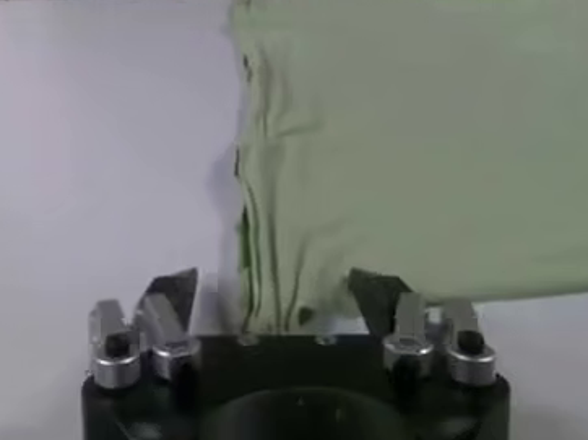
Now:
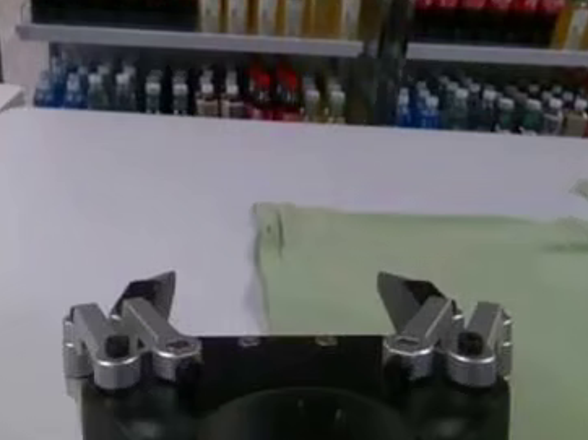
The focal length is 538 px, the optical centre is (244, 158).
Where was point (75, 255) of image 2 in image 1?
[25, 109]
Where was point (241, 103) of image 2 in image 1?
hidden
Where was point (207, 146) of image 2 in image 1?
[172, 17]
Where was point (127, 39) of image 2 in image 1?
out of view
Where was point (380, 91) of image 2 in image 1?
out of view
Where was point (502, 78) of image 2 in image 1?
out of view
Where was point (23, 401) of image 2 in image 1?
out of view
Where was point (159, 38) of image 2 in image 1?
out of view
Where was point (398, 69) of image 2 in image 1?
out of view
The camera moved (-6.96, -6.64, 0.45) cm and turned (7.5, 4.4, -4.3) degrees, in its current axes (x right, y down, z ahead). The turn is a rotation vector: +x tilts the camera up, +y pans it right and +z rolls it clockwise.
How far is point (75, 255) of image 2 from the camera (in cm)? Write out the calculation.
In image 1: (25, 109)
Lens distortion: small
Without the rotation = (25, 109) rotated by (-7.5, -4.4, 4.3) degrees = (-22, 161)
Parallax in x = -22 − 75 = -97 px
Pixels from centre = -22 − 244 = -266 px
Depth = (focal length × move right − pixels from centre × move ahead) / parallax = (538 × (-6.96) − (-266) × 0.45) / (-97) = (-3744.48 − (-119.7)) / (-97) = -3624.78 / (-97) = 37.4 cm
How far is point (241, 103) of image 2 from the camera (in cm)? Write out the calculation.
In image 1: hidden, so can't triangulate
Estimated depth ≈ 146.2 cm
